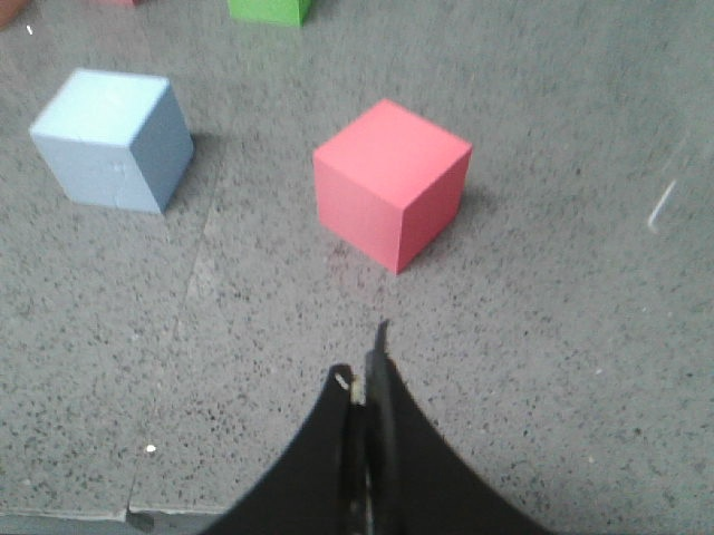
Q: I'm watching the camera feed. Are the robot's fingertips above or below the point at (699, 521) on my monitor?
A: above
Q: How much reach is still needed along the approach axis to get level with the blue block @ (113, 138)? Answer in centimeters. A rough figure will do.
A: approx. 20 centimeters
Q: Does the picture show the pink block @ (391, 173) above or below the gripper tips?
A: above
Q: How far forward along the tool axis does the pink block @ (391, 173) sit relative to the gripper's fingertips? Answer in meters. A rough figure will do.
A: approx. 0.17 meters
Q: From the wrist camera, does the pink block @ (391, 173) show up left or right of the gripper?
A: right
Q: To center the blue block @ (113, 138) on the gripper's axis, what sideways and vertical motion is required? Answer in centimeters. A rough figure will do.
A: left: 13 centimeters, up: 3 centimeters
